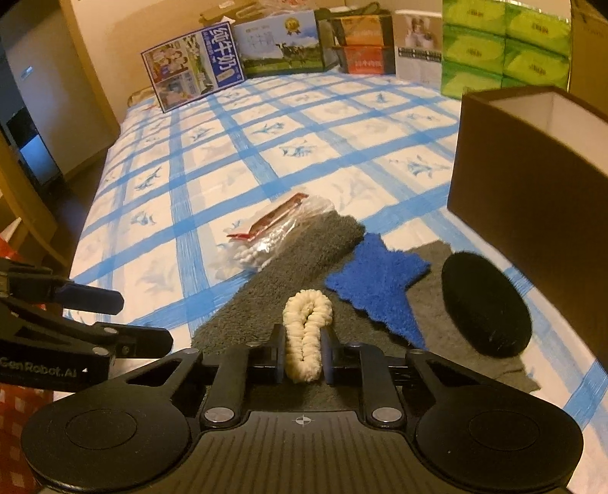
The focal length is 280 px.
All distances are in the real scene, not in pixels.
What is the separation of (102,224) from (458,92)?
683mm

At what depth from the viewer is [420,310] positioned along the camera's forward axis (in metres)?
0.177

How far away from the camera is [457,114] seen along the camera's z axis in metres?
0.410

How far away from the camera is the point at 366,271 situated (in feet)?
0.625

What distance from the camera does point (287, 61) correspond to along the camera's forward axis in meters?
0.723

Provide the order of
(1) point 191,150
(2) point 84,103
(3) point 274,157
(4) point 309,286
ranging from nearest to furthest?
(4) point 309,286 → (3) point 274,157 → (1) point 191,150 → (2) point 84,103

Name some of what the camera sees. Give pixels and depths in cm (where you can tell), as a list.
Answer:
- blue milk carton box [193, 72]: 69.6 cm
- green tissue packs [510, 49]

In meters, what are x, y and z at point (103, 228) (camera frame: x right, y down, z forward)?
(-0.292, -0.032, 0.346)

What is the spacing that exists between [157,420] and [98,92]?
1.805m

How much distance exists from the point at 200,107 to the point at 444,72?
59.7 cm

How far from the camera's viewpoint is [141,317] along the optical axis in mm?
225

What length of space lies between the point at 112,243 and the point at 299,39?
2.353ft

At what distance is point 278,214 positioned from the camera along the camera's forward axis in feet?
0.794

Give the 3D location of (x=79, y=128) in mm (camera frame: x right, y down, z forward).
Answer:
(-2010, -1111, 1834)

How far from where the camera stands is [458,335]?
160mm

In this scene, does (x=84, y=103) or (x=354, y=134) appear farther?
(x=84, y=103)

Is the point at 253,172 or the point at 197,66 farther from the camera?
the point at 197,66

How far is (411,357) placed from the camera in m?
0.082
